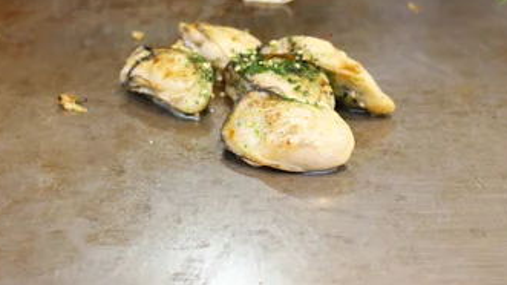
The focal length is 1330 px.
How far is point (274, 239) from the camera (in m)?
0.591
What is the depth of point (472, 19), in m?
0.815
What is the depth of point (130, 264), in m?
0.577
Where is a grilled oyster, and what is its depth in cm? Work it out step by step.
Location: (287, 134)
Edges: (225, 121), (353, 147)
Size in the image = sqrt((353 - 225)^2 + (147 - 121)^2) = 131 px
Physical size ≈ 6.2 cm
Depth = focal length * physical size / size in the image = 1330 * 6.2 / 131 = 62.9 cm
